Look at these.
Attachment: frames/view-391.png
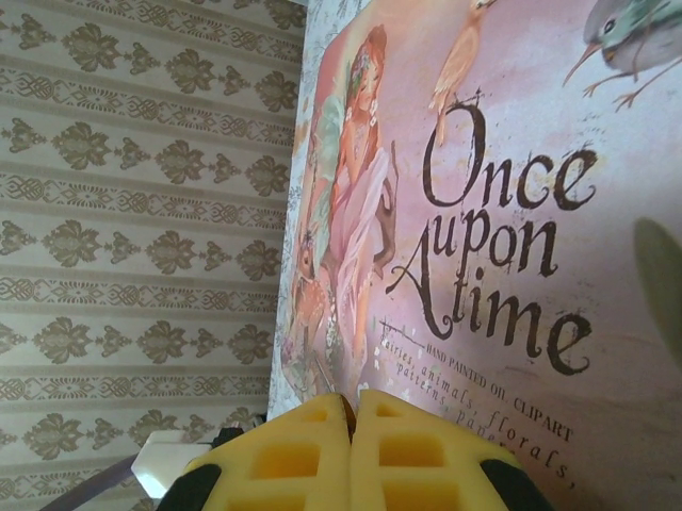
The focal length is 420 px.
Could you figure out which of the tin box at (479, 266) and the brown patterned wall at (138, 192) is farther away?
The brown patterned wall is farther.

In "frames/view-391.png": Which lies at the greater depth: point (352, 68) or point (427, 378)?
I'd go with point (352, 68).

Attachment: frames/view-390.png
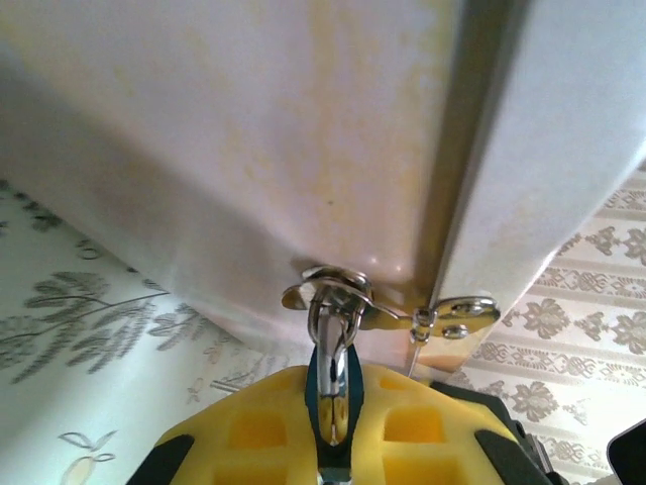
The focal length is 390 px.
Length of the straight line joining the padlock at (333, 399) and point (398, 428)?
It's about 1.3 cm.

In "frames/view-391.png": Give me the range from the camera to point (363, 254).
Point (363, 254) sits about 15.2 cm away.

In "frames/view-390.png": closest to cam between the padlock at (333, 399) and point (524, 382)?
The padlock at (333, 399).

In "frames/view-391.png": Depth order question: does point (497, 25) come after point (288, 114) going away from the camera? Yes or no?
no

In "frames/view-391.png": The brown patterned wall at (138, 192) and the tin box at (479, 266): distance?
Roughly 63.4 cm in a straight line.

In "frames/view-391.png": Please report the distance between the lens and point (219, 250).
Estimated at 67.2 cm.

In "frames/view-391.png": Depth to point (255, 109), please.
Close to 68.1 cm.

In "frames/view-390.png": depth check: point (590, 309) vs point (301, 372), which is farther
Point (590, 309), by depth.

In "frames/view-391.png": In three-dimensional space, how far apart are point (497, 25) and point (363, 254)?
That's roughly 8.1 cm.

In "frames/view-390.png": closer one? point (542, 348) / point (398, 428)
Going with point (398, 428).

